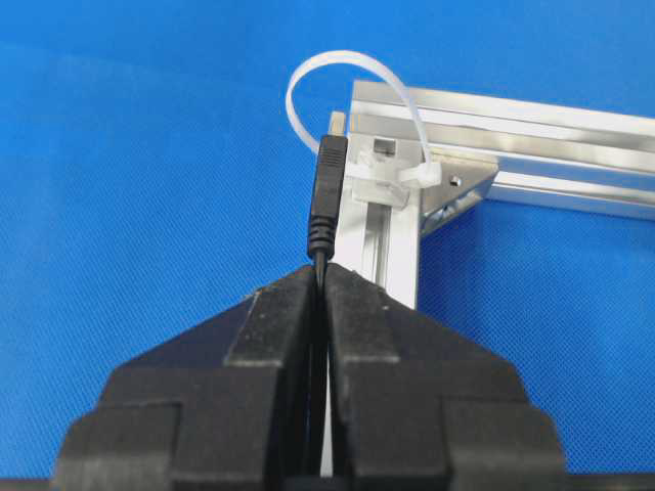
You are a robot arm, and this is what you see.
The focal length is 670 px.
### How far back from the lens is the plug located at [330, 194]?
around 15.3 cm

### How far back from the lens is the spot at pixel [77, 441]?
around 7.8 cm

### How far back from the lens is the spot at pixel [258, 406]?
around 8.4 cm

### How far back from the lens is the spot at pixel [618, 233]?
around 24.1 cm

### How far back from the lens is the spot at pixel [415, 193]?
around 22.0 cm

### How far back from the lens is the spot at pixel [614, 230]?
around 24.2 cm

